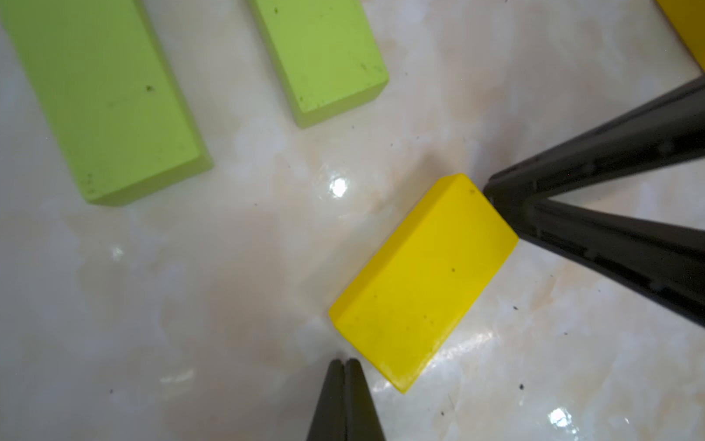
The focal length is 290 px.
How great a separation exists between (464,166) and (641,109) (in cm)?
4.8

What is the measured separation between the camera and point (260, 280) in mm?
94

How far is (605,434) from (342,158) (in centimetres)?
14.9

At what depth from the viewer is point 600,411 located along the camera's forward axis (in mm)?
124

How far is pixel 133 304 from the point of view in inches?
3.38

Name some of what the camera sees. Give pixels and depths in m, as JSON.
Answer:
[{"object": "yellow building block", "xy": [420, 282], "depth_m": 0.091}]

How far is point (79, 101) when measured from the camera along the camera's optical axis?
7.1cm

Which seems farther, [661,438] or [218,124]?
[661,438]

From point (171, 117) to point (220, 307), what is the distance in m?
0.05

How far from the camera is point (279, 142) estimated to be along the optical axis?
0.312ft

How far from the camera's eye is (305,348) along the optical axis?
0.10 meters

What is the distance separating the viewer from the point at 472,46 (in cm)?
11.2

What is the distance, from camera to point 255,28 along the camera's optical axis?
0.09 metres

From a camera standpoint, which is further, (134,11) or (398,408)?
(398,408)

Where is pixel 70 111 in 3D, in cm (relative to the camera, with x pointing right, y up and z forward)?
(-7.0, 2.5, 7.0)

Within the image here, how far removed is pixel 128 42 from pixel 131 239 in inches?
1.98

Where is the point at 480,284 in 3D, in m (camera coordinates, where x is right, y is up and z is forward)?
(0.040, -0.019, 0.094)
